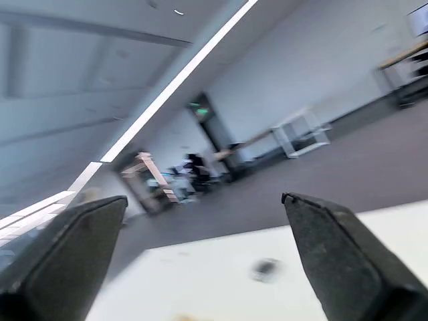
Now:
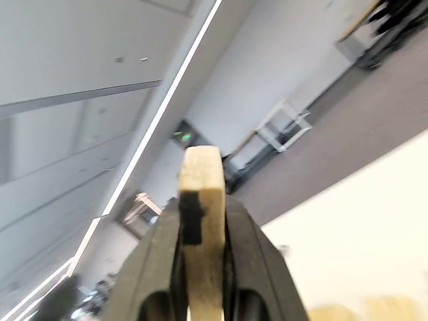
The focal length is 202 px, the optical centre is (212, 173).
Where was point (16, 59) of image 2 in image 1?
out of view
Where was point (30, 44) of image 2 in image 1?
out of view
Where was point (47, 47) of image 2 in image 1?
out of view
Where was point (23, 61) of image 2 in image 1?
out of view
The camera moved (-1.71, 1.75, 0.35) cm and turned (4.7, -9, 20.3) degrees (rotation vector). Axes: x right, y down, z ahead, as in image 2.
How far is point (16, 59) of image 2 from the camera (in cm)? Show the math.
In image 1: out of view, so can't triangulate
Depth ≈ 141.0 cm
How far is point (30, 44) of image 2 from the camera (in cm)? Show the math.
In image 1: out of view, so can't triangulate
Depth ≈ 141.7 cm
